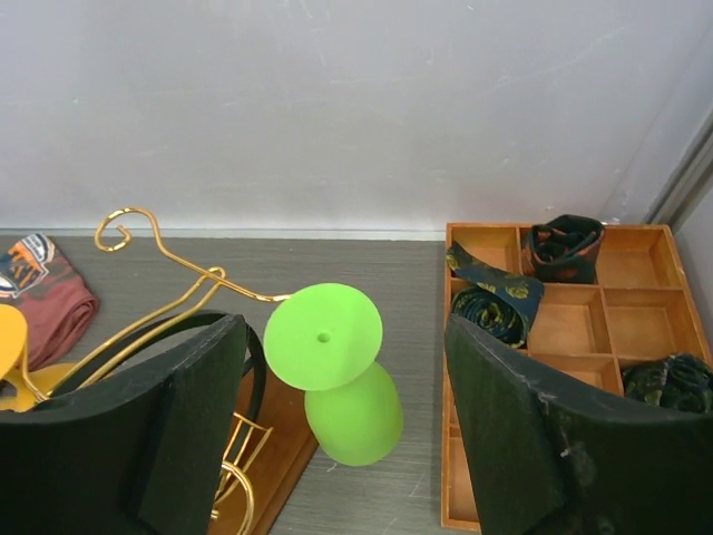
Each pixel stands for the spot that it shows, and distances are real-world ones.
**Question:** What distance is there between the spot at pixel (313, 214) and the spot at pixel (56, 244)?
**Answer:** 440 mm.

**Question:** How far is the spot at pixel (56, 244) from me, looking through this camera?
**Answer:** 716 mm.

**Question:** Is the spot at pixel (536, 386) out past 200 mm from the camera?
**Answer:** No.

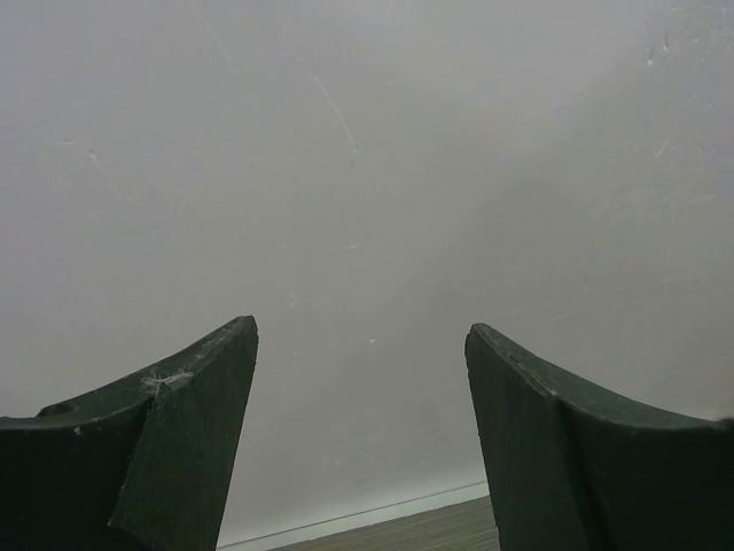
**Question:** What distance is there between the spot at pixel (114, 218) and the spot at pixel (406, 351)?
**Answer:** 282 mm.

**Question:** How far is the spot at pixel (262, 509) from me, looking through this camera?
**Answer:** 503 mm.

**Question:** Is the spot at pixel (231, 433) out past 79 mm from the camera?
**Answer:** Yes.

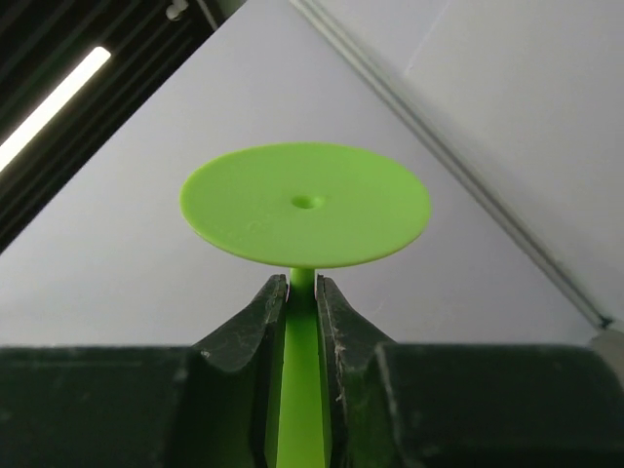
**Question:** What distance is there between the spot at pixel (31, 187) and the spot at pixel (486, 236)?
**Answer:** 2723 mm.

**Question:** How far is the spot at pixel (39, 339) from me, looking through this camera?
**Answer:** 823 mm.

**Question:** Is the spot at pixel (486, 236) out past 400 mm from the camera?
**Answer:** Yes.

